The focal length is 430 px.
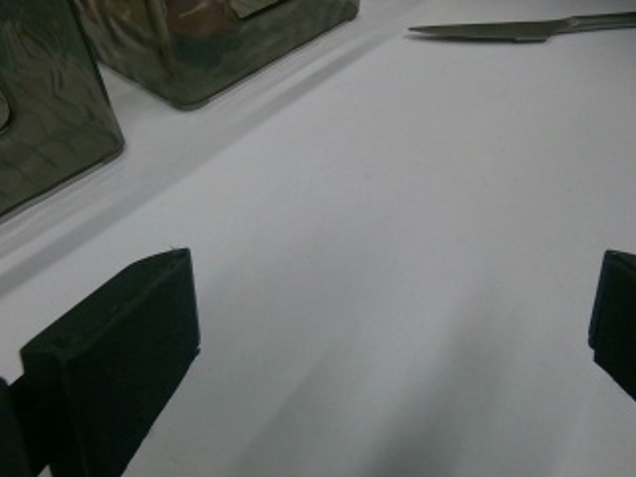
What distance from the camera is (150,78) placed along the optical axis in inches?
8.48

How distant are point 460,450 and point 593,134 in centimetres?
18.4

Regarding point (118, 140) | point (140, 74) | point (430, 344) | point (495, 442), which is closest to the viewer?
point (495, 442)

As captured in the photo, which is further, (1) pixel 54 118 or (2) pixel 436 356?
(1) pixel 54 118

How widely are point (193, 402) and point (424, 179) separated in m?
0.130

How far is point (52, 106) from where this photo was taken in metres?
0.163

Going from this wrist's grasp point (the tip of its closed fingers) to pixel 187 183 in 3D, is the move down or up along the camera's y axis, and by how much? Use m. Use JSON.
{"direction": "up", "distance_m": 0.031}

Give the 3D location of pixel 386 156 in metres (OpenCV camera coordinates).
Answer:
(0.033, -0.039, 0.202)

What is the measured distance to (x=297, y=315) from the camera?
0.150 meters

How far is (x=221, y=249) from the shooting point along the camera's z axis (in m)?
0.167

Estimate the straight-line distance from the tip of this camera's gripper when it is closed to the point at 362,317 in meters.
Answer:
0.043

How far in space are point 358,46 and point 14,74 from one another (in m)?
0.179

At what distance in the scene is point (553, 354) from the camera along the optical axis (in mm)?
141

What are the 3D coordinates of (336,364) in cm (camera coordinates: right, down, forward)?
(0.6, 4.1, 13.9)

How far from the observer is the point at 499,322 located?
14.9 centimetres

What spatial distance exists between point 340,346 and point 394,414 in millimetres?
27

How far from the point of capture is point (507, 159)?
0.203m

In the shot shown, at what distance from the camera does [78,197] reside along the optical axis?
183 millimetres

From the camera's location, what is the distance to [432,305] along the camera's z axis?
153mm

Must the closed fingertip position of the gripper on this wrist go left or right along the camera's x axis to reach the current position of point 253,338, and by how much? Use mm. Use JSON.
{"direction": "left", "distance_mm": 41}

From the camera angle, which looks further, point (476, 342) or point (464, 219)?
point (464, 219)

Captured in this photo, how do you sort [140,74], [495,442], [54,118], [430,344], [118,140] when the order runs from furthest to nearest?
[140,74] → [118,140] → [54,118] → [430,344] → [495,442]

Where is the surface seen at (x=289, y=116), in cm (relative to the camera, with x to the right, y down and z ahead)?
(-1.4, -6.1, 21.9)

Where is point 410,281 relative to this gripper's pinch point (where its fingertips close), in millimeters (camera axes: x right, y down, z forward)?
(15, 8, 47)

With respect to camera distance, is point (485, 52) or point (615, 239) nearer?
point (615, 239)

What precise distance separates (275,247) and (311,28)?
6.02 inches
